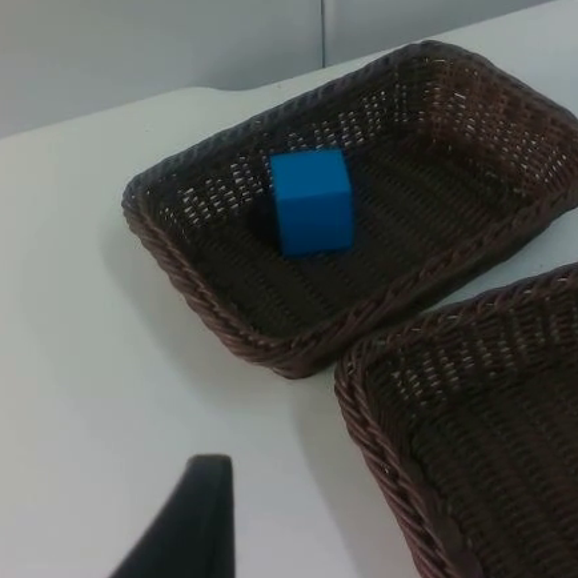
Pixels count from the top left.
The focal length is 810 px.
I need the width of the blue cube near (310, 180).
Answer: 4.8 centimetres, roughly.
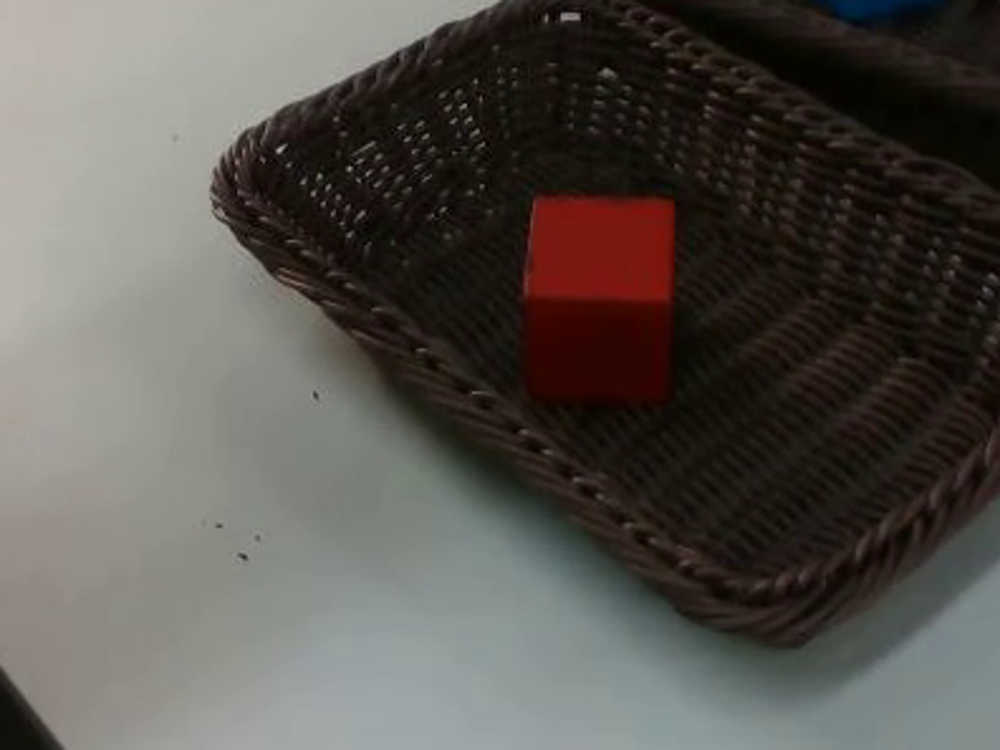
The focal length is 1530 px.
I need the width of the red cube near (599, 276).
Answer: 4.6 centimetres, roughly.
